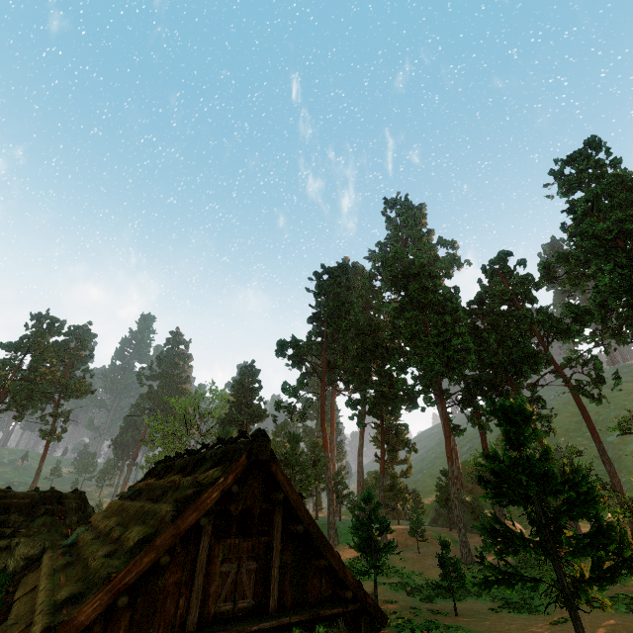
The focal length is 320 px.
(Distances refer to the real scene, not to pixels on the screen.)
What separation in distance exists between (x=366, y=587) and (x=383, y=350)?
869 inches

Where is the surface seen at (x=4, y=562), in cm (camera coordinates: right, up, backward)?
(-1366, -1076, -1386)

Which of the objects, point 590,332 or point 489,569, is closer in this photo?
point 489,569

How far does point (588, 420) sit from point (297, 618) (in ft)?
109

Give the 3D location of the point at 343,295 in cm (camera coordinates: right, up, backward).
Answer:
(418, 327, -4869)

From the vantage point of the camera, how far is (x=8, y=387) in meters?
54.8

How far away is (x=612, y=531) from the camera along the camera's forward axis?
9.13 m

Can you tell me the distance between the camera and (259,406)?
51.9 m

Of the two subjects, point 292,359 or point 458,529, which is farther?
point 292,359

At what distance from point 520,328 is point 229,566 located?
3651 cm

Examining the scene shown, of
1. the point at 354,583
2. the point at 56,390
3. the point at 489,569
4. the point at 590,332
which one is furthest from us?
the point at 56,390

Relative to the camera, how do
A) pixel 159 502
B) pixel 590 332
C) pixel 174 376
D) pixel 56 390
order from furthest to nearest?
1. pixel 174 376
2. pixel 56 390
3. pixel 590 332
4. pixel 159 502

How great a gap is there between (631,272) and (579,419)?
41.4m

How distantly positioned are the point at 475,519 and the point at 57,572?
41.1 metres

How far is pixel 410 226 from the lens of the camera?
219ft

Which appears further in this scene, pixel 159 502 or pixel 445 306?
pixel 445 306

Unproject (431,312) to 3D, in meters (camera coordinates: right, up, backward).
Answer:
(13.36, 0.52, -36.69)

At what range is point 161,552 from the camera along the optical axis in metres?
6.96

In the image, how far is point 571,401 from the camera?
6775 cm

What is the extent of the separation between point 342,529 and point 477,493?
25.0 m

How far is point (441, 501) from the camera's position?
117 ft

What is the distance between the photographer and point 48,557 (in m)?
12.1

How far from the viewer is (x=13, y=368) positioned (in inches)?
2307
